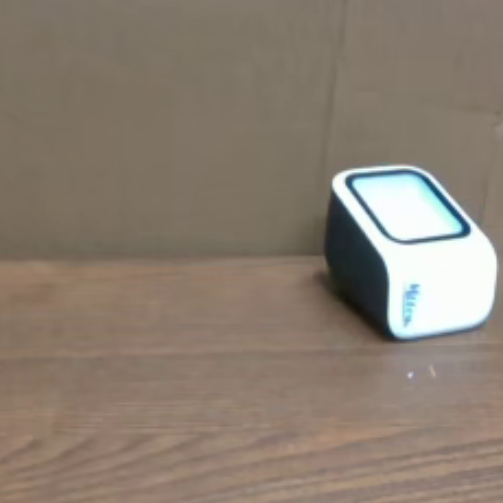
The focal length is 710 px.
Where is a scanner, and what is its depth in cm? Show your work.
Pixel: (412, 248)
Endpoints: (324, 253), (495, 253)
Apparent span = 495 - 324 = 171 px
Physical span ≈ 12.2 cm
Depth = focal length · physical span / apparent span = 710 · 12.2 / 171 = 50.7 cm
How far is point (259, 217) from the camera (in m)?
0.619
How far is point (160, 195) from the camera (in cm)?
60.6
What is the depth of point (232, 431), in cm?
40.7
